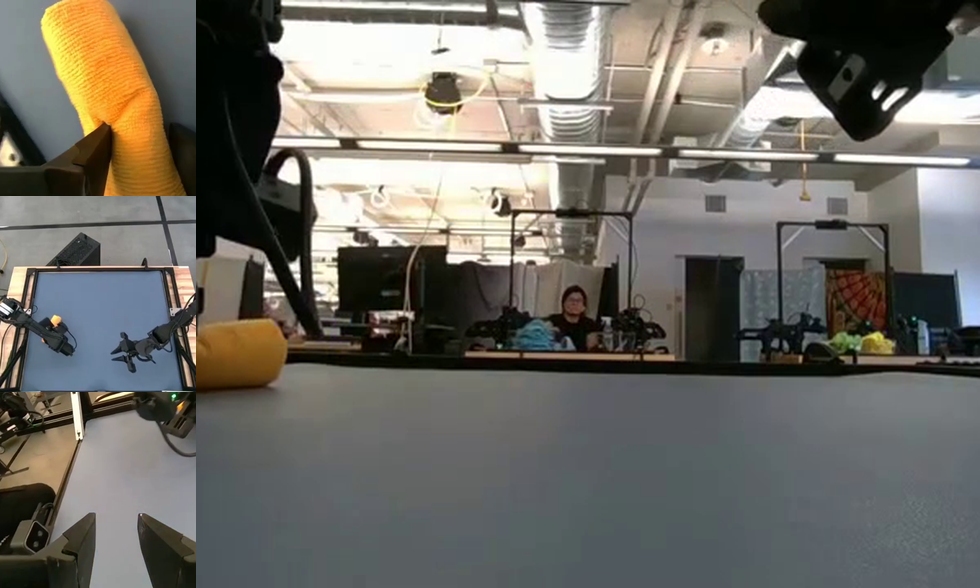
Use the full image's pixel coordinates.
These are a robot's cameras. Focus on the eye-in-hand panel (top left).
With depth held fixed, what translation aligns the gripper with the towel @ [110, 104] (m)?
Left: 0.017 m, up: 0.022 m

